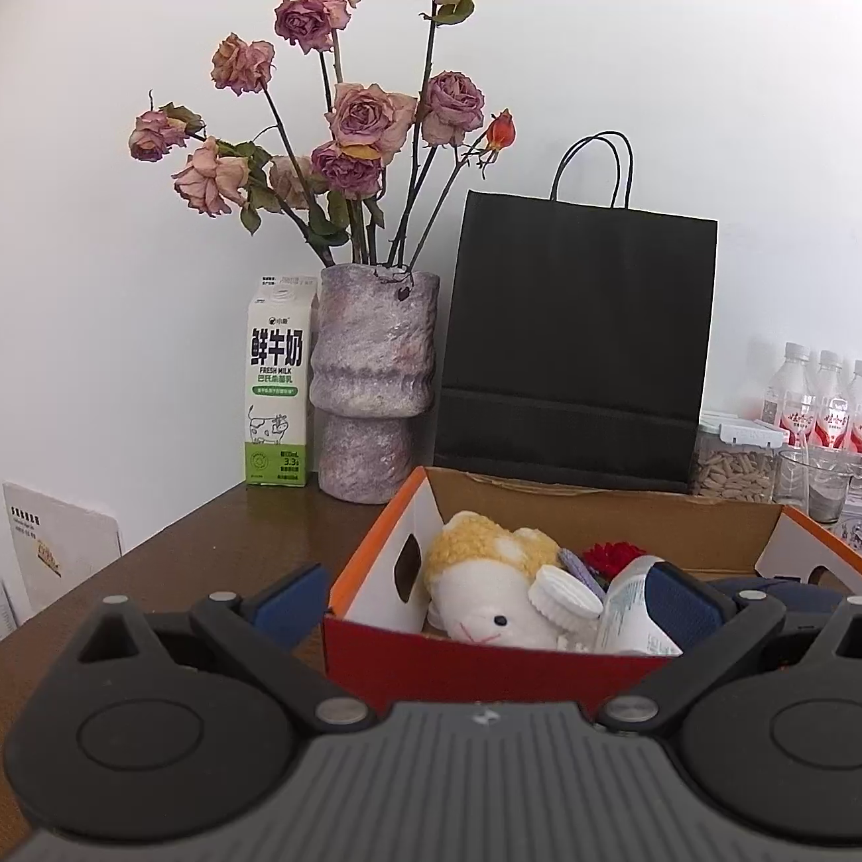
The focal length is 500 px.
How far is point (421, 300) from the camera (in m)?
0.47
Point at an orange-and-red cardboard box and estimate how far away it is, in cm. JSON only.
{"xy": [492, 670], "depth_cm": 17.7}
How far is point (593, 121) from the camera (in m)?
0.50
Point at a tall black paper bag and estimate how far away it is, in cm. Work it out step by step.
Position in the image: (574, 338)
Edge pixels: (448, 327), (706, 360)
Span in pixels = sqrt((706 - 448)^2 + (360 - 327)^2) = 260 px
Physical span: about 25.0 cm
Depth = focal length * physical span / span in pixels = 500 * 25.0 / 260 = 48.1 cm
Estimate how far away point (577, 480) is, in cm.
47.7
